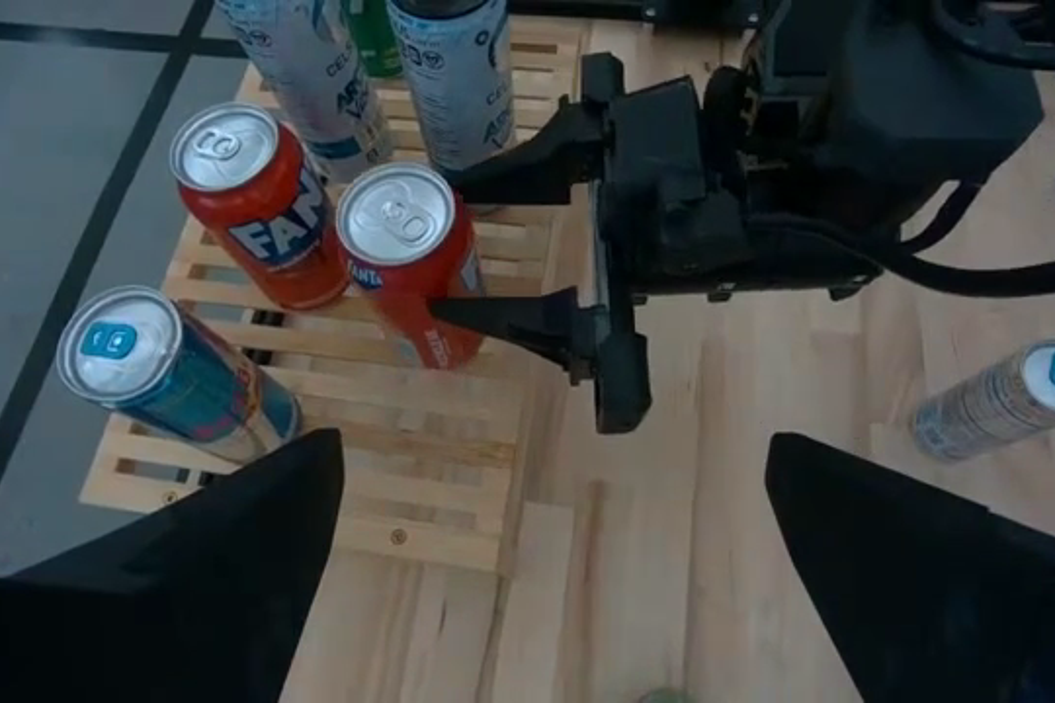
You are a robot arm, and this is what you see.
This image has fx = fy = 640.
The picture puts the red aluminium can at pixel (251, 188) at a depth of 29.9cm.
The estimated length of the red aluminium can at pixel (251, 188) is 12.4cm.
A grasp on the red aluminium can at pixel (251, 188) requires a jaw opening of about 6.0cm.
